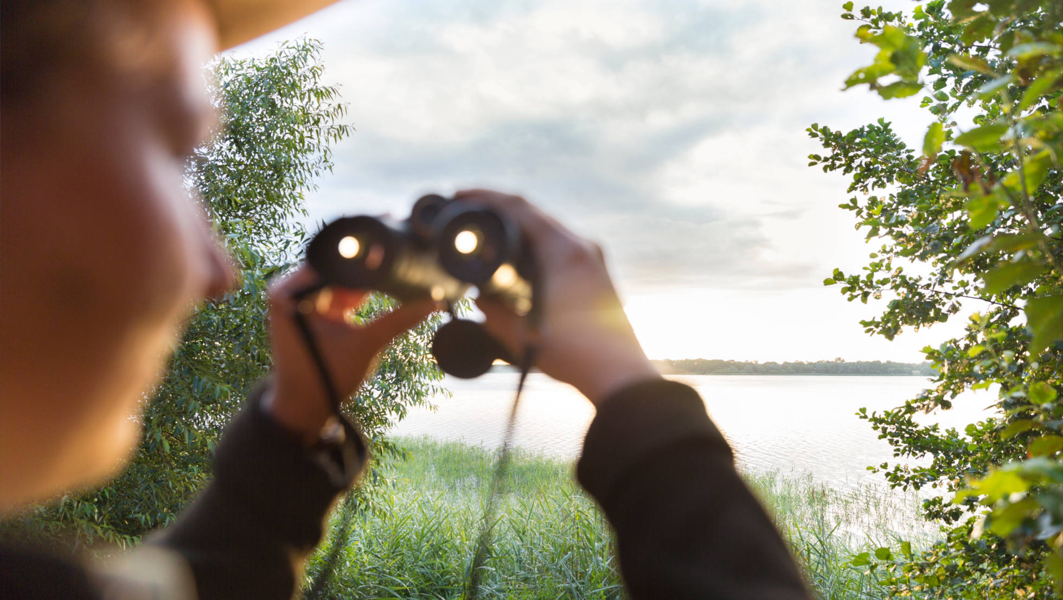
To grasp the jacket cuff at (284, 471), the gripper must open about 92mm.
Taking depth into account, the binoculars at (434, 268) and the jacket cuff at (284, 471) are 177mm apart.
